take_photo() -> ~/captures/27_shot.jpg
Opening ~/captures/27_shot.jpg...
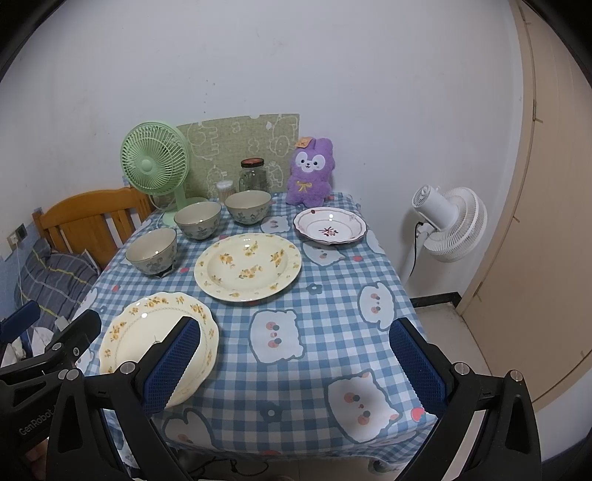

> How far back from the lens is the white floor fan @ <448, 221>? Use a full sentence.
The white floor fan @ <448, 221> appears at a camera distance of 25.2 inches.
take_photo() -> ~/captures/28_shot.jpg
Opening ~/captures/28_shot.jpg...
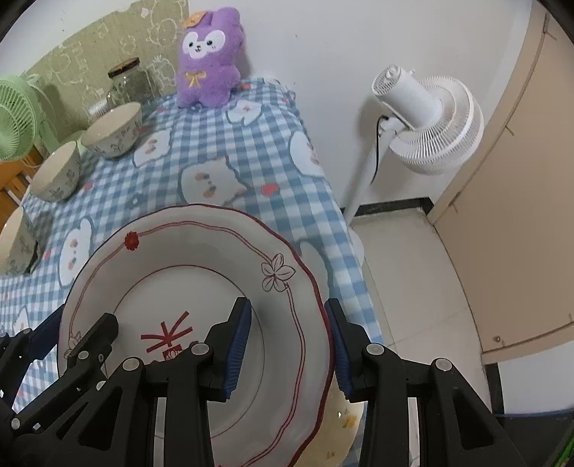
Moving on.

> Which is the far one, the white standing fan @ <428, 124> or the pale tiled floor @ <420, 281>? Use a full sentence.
Checking the white standing fan @ <428, 124> against the pale tiled floor @ <420, 281>, the farther from the camera turns out to be the pale tiled floor.
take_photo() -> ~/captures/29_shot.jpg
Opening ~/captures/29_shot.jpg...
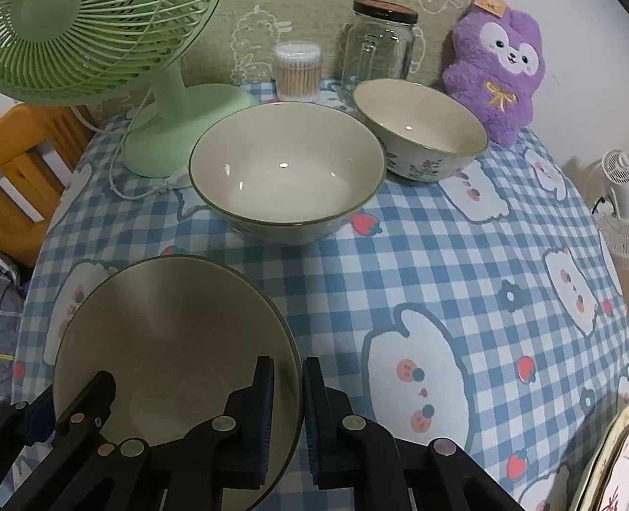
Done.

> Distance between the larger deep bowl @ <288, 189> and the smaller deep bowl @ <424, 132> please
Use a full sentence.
The vector from the larger deep bowl @ <288, 189> to the smaller deep bowl @ <424, 132> has a length of 6.4 inches.
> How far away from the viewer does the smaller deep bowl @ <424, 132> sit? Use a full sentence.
The distance between the lens and the smaller deep bowl @ <424, 132> is 10.7 inches.
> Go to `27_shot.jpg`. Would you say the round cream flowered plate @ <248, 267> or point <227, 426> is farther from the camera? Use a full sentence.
In terms of distance to the camera, between the round cream flowered plate @ <248, 267> and point <227, 426> the larger belongs to the round cream flowered plate @ <248, 267>.
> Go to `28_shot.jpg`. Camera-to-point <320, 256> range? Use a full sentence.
The distance from the camera to point <320, 256> is 9.4 inches.
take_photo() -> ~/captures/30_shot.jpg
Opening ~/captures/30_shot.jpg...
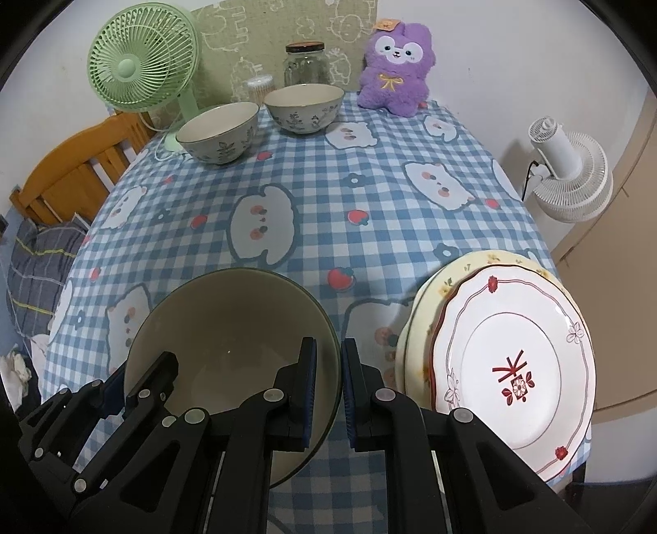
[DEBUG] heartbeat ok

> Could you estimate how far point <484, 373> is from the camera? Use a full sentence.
The range from the camera to point <484, 373> is 6.1 inches.
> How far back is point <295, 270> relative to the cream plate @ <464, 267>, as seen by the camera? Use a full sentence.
The distance from the camera to point <295, 270> minus the distance to the cream plate @ <464, 267> comes out to 2.1 inches.
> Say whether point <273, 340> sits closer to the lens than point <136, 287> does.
yes
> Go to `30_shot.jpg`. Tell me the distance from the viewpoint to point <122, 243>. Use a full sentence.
Point <122, 243> appears at a camera distance of 10.6 inches.
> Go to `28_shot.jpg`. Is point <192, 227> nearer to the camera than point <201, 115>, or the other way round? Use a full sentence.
Looking at point <201, 115> and point <192, 227>, the camera sits closer to point <192, 227>.
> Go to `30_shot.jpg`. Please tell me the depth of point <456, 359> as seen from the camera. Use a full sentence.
Looking through the camera, point <456, 359> is about 5.8 inches away.
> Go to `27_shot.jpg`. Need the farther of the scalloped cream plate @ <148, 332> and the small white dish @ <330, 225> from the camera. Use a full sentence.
Between the scalloped cream plate @ <148, 332> and the small white dish @ <330, 225>, the more distant from the lens is the small white dish.
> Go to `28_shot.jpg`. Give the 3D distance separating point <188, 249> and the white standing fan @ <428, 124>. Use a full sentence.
The segment joining point <188, 249> and the white standing fan @ <428, 124> has a length of 22.0 inches.
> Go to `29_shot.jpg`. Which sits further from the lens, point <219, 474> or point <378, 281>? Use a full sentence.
Given point <378, 281> and point <219, 474>, the farther one from the lens is point <378, 281>.
